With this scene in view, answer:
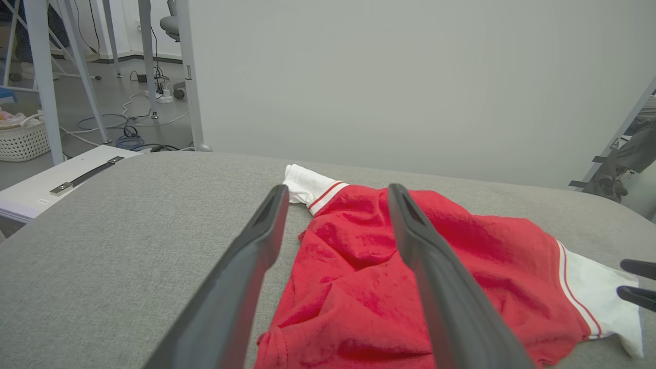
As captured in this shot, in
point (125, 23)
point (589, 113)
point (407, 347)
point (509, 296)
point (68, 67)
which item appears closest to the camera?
point (407, 347)

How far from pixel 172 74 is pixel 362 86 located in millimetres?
2294

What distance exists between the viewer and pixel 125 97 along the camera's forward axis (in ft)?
5.48

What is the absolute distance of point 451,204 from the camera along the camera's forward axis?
11.74 inches

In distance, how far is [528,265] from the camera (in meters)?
0.28

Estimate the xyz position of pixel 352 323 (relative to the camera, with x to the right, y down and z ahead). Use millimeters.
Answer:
(18, 104, 176)

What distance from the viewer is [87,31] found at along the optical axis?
2.06 m

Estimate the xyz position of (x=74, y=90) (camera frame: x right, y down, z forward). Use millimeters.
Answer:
(-1734, -589, 1639)

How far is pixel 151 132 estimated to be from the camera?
1.29 meters

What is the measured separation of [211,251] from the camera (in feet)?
0.86

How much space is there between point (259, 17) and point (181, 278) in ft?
1.80

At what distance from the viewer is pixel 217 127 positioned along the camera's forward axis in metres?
0.69

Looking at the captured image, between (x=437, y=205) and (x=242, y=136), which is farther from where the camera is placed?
(x=242, y=136)

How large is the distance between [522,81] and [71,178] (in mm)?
1176

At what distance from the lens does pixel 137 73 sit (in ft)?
7.07

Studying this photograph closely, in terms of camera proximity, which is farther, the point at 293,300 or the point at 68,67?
the point at 68,67

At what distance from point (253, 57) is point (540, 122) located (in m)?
0.77

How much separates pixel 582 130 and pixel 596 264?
22.28 inches

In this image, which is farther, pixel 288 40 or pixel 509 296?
pixel 288 40

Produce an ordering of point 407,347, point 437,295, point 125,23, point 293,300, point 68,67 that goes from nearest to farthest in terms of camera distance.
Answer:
point 437,295 → point 407,347 → point 293,300 → point 68,67 → point 125,23

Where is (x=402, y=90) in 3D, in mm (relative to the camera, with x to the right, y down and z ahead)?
(190, -215, 627)

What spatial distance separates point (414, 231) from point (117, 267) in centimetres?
28.6

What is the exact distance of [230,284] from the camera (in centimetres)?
6.4
